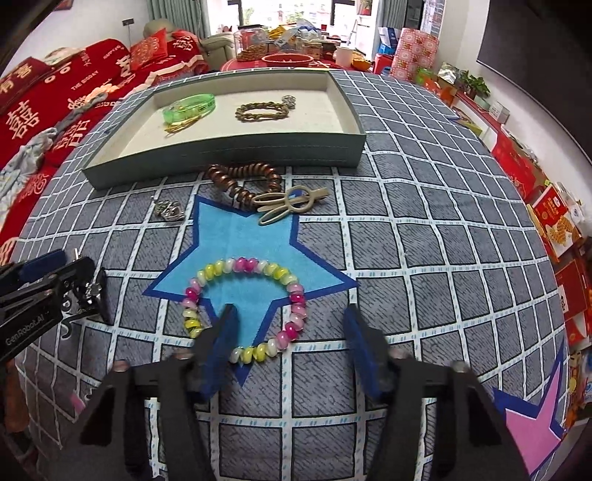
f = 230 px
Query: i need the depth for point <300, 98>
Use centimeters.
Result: 26
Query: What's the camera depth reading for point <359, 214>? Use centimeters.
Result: 16
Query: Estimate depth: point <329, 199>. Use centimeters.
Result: 17
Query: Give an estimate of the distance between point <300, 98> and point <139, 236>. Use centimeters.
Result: 27
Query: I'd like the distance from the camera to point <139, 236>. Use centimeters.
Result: 15
